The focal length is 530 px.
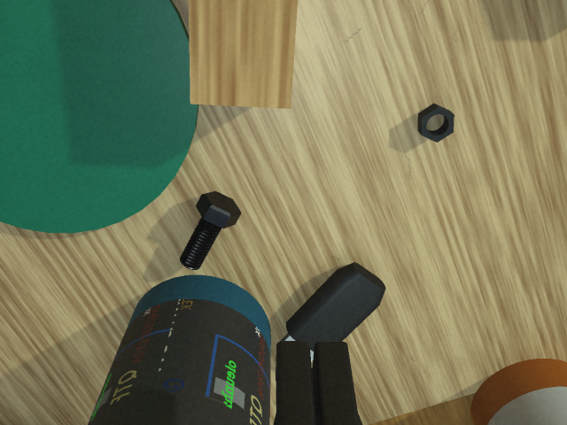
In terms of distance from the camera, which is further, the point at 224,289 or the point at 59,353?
the point at 59,353

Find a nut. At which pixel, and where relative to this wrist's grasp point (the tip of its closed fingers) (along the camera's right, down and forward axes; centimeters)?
(443, 129), offset (4.4, -5.4, 5.9)

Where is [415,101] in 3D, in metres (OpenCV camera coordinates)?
(0.040, -0.034, 0.165)

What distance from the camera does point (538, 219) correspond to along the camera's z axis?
18.3 cm

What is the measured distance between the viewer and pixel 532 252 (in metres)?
0.188

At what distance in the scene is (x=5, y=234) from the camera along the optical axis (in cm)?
18.3

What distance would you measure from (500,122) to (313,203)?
6.4cm

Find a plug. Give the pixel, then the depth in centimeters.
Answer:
(337, 306), 18.6 centimeters

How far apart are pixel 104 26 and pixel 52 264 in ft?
0.288

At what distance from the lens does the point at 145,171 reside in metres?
0.169

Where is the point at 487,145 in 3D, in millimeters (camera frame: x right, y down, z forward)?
(65, -21, 171)

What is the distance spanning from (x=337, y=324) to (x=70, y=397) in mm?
117

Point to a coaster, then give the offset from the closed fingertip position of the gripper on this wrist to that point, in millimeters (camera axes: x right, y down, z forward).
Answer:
(42, 104), offset (-79, -62, 53)

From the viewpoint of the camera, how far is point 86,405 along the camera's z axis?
21.9cm

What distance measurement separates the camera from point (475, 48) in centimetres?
15.8

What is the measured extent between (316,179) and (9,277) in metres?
0.118

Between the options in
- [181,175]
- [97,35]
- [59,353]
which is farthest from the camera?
[59,353]

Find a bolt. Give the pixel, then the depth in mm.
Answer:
(209, 227), 172 mm

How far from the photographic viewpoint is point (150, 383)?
0.468ft

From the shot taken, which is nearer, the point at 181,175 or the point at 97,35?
the point at 97,35

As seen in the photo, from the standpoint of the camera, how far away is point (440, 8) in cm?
15.3
